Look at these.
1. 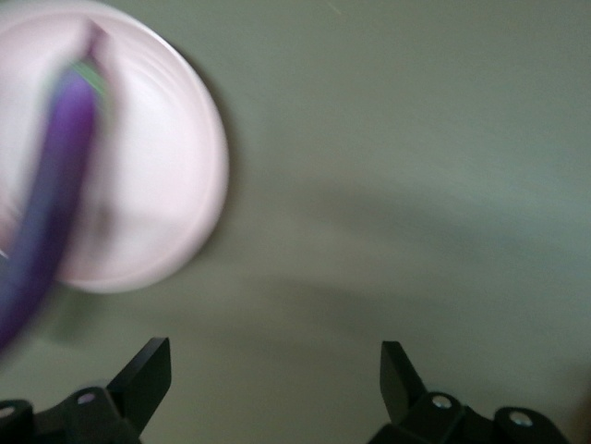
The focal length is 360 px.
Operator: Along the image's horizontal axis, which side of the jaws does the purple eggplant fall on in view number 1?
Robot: left
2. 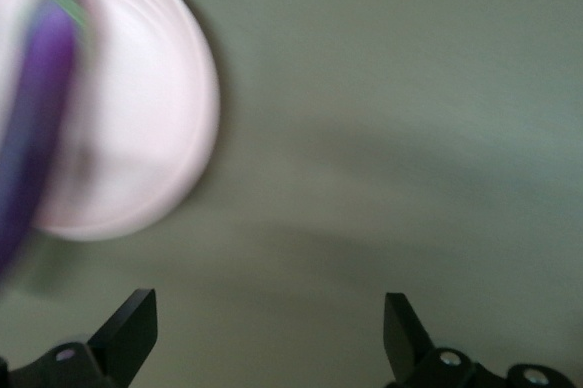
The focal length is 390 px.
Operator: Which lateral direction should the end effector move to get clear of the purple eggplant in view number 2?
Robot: right
